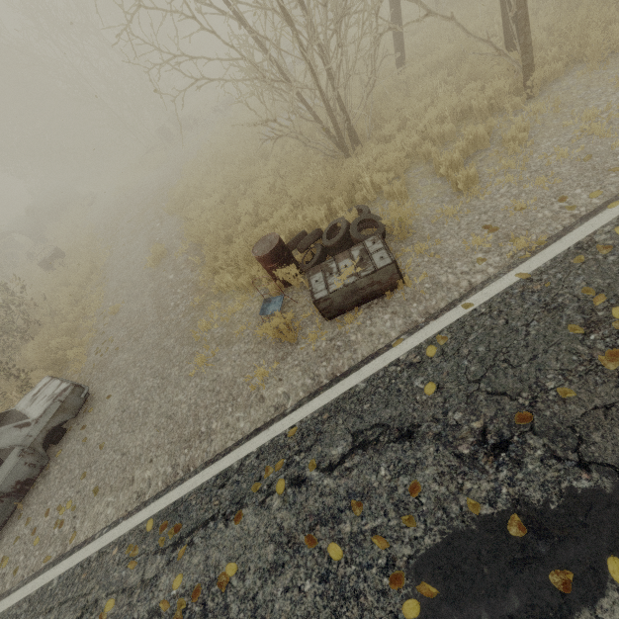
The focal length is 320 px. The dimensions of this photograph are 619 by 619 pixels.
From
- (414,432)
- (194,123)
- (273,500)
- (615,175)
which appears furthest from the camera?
(194,123)

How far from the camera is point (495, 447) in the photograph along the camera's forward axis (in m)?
2.79

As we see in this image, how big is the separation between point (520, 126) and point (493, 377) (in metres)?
4.60

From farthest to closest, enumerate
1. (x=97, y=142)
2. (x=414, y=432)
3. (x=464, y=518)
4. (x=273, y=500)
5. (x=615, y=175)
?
(x=97, y=142) > (x=615, y=175) > (x=273, y=500) > (x=414, y=432) > (x=464, y=518)

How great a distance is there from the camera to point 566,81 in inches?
225

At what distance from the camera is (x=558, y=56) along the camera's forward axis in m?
6.01

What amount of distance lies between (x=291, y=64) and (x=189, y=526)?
19772 mm

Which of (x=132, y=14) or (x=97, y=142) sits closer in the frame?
(x=132, y=14)

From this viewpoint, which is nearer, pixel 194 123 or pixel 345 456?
pixel 345 456

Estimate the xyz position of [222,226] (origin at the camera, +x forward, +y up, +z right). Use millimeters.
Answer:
(8725, 2278, -2384)

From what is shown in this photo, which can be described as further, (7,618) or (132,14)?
(132,14)

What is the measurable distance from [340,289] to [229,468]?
9.17 feet

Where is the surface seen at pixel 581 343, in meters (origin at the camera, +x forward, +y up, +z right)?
(2.96, -0.32, 2.54)

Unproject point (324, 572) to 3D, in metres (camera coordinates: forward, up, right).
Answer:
(2.83, -2.36, 0.14)

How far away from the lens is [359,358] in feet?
13.9

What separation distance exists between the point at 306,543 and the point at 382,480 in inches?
37.3

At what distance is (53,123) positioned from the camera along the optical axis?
29778mm

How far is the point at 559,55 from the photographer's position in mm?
6059

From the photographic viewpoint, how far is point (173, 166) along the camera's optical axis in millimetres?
18415

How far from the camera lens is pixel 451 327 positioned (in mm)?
3742

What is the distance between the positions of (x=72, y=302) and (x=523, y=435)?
1439 cm

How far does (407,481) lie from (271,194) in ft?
24.3

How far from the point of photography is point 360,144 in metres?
7.62
